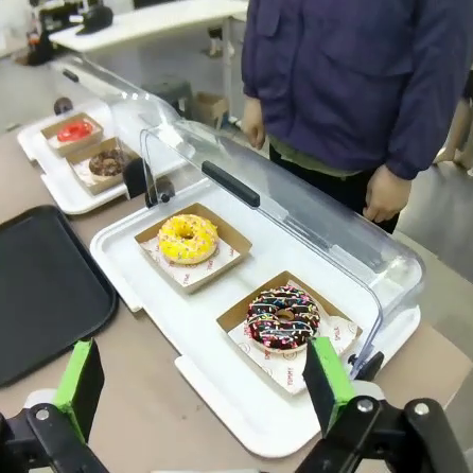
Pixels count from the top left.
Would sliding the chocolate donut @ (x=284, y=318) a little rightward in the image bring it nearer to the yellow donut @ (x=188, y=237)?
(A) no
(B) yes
A

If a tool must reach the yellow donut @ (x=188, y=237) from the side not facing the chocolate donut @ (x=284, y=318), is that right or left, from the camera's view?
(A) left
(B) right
A

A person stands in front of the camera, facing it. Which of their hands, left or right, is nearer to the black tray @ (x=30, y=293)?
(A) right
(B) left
A

